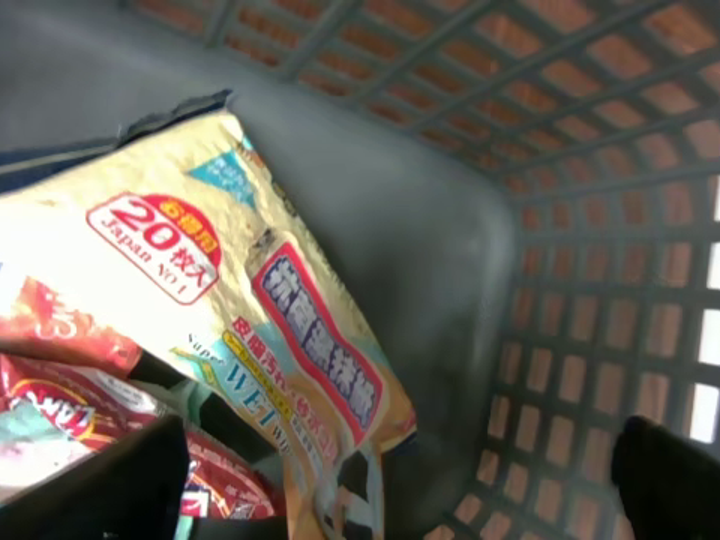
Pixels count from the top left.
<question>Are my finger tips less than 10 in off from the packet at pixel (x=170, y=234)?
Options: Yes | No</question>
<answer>Yes</answer>
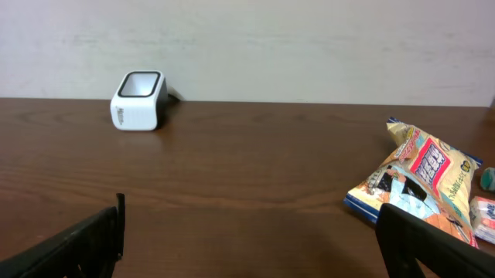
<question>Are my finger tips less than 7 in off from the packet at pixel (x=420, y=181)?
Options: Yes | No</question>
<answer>No</answer>
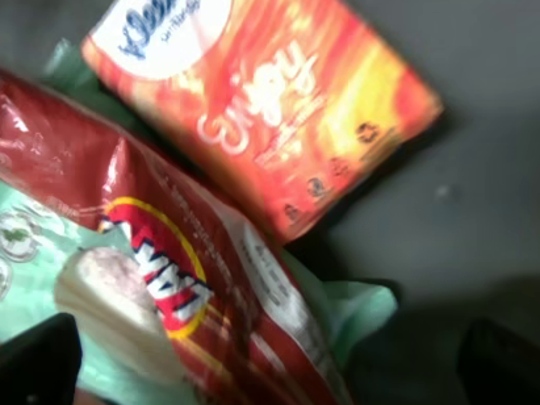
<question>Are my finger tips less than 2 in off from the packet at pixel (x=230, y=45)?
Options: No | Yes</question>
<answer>No</answer>
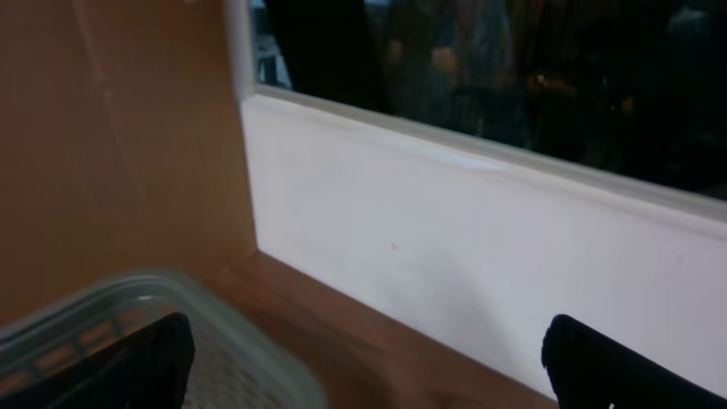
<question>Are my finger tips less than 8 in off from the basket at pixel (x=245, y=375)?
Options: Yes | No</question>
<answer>No</answer>
